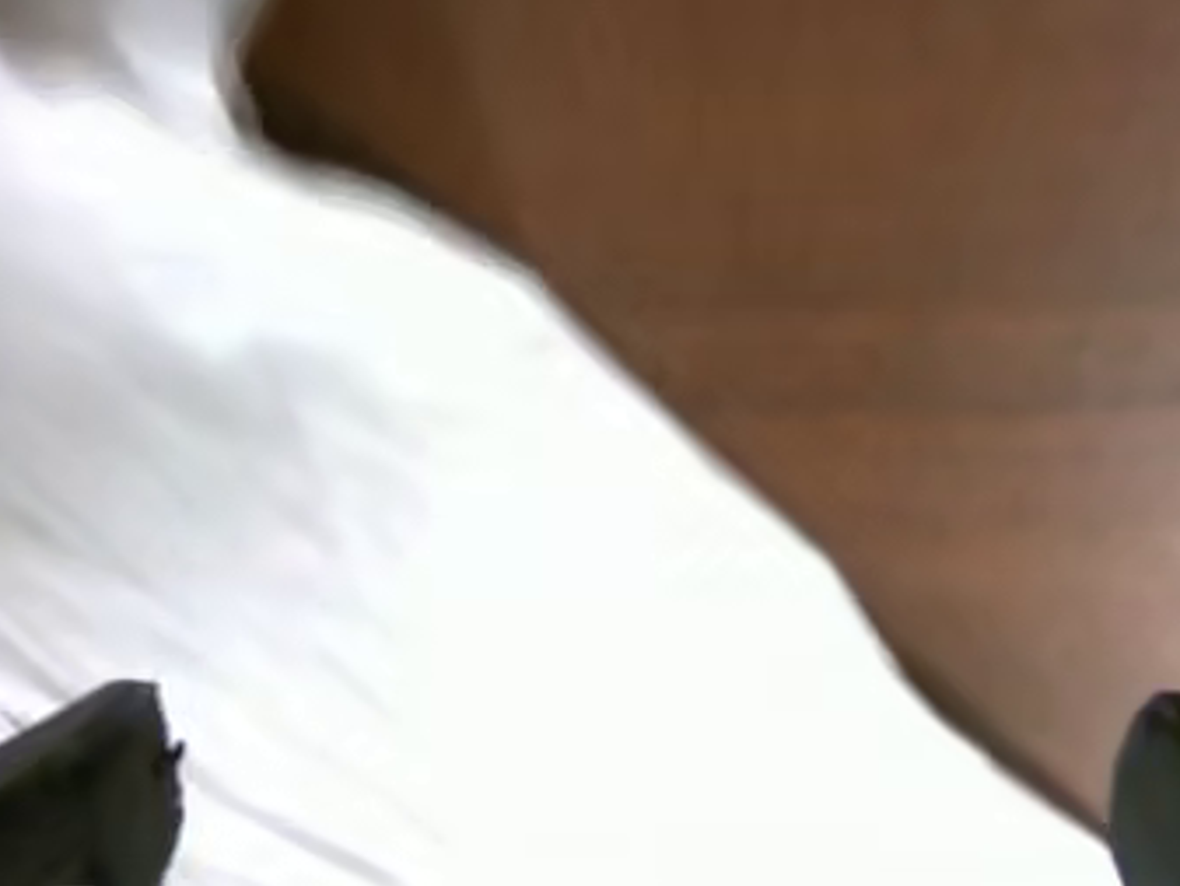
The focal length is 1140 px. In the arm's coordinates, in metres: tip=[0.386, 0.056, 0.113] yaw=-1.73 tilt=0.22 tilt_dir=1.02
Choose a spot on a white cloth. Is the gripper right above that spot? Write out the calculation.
White cloth: at (201, 439)
Where the gripper would land: (788, 296)
Gap right in the image ≈ -0.127 m
Gap up in the image ≈ -0.042 m
Image right, in the arm's axes = (cos(yaw), sin(yaw)) = (cos(-1.73), sin(-1.73)) = (-0.159, -0.987)
Image up, in the arm's axes = (-sin(yaw), cos(yaw)) = (0.987, -0.159)
Move = gap right · image right + gap up · image up = -0.127 · (-0.159, -0.987) + (-0.042) · (0.987, -0.159) = (-0.021, 0.132) m
Goal = tip + move = (0.386, 0.056) + (-0.021, 0.132) = (0.365, 0.188) m
Distance to move = √((-0.021)² + 0.132²) = 0.134 m
Lined up (within 0.02 m)? 0.134 ≥ 0.02, so no
